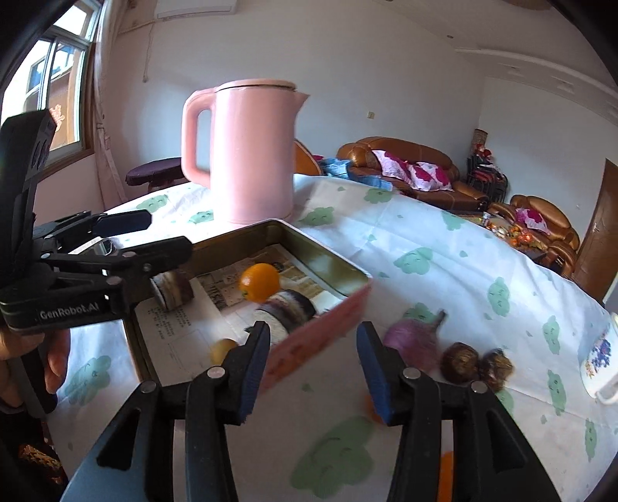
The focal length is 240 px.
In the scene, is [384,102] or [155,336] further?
[384,102]

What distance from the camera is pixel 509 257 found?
0.27 metres

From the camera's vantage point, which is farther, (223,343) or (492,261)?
(492,261)

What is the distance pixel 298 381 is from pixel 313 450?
57 mm

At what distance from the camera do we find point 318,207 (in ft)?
1.33

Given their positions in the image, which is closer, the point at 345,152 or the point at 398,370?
the point at 398,370

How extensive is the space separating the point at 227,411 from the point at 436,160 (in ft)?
11.58

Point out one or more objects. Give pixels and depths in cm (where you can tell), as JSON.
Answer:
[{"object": "pink kettle", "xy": [251, 154], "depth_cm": 28.8}, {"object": "rectangular metal tin", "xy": [328, 263], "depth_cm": 24.3}, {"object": "small yellow fruit", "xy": [222, 349]}, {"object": "purple fruit", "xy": [413, 340], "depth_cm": 15.5}, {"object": "white printed mug", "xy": [598, 359]}]

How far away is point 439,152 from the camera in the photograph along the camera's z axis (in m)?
2.78

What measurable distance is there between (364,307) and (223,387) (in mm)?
160

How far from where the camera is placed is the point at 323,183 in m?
0.43

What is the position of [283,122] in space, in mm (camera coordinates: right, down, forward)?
(-39, -197, 282)

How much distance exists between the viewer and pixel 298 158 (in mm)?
1222

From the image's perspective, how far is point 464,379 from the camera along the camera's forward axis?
154 millimetres

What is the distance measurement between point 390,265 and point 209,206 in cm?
33.6

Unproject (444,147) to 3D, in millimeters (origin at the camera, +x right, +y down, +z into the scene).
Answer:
(2111, -1888, 2999)

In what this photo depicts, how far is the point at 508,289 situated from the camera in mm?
264

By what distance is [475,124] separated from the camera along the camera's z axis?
2.98 m
